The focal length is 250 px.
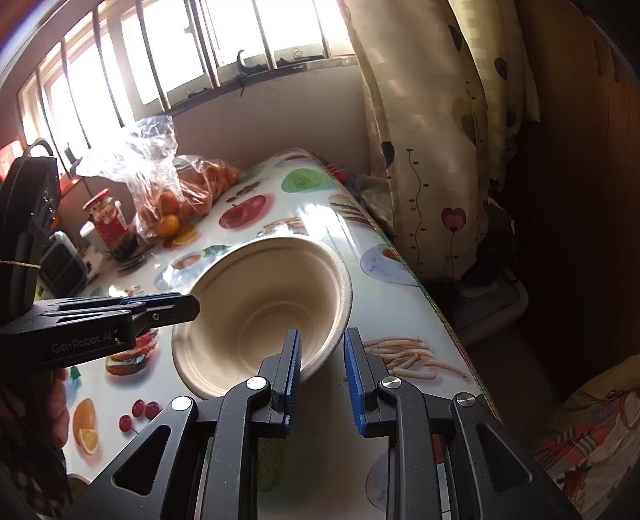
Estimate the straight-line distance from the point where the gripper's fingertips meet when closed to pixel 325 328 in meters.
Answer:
0.041

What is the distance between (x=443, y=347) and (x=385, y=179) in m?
0.517

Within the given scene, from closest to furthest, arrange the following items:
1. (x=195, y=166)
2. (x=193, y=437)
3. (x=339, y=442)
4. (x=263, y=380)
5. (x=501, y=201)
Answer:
1. (x=193, y=437)
2. (x=263, y=380)
3. (x=339, y=442)
4. (x=195, y=166)
5. (x=501, y=201)

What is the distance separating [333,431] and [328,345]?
0.063m

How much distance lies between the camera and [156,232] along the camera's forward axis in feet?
1.165

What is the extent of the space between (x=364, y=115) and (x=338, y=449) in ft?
2.151

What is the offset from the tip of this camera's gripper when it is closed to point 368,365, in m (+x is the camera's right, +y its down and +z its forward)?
(0.017, -0.001, -0.041)

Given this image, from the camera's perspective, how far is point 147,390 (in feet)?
0.556

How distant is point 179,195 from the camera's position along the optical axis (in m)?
0.352

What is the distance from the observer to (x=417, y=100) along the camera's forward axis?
0.277 meters

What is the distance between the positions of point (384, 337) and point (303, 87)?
0.578m

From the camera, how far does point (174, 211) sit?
0.353 meters

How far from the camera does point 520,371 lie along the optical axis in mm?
484

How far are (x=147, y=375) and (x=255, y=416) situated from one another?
19.8cm

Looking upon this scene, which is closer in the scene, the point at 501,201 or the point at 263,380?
the point at 263,380

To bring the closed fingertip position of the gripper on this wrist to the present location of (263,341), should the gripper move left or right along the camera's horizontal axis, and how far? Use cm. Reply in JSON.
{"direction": "left", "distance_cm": 4.5}

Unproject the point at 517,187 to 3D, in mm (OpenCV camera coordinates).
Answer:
(607, -258, 541)

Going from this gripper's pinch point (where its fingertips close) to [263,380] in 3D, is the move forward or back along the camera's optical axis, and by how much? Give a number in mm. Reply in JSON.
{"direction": "back", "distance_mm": 53}

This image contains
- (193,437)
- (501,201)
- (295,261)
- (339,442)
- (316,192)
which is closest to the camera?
(193,437)

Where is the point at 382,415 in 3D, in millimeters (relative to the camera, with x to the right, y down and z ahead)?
(20, 45, 66)

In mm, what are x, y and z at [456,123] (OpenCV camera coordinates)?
(197, -212, 266)

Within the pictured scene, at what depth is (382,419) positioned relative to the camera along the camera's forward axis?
64mm

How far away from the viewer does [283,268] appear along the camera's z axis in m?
0.195

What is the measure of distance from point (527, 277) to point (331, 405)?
27.96 inches

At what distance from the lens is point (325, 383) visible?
153 millimetres

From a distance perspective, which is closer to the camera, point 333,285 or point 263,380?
point 263,380

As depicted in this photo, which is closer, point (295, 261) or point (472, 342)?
point (295, 261)
